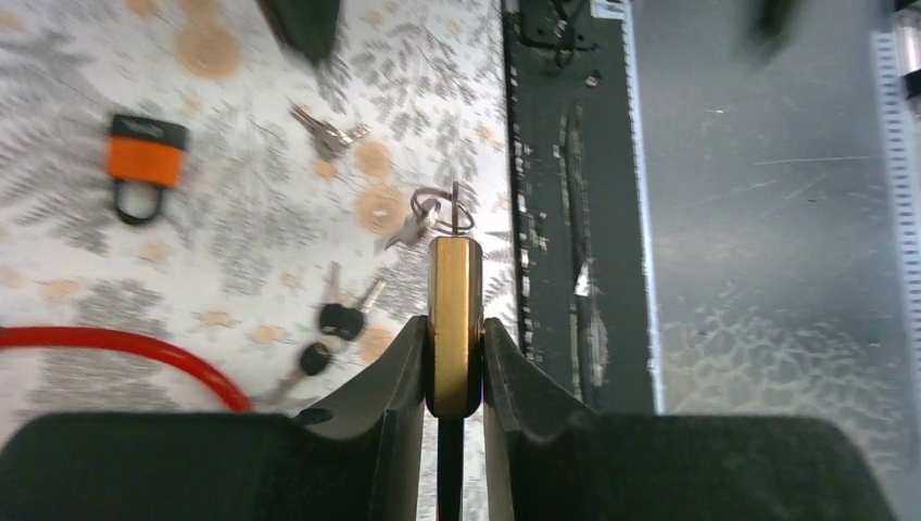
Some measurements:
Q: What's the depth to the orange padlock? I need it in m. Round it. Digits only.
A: 0.31
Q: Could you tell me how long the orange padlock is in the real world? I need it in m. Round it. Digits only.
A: 0.07
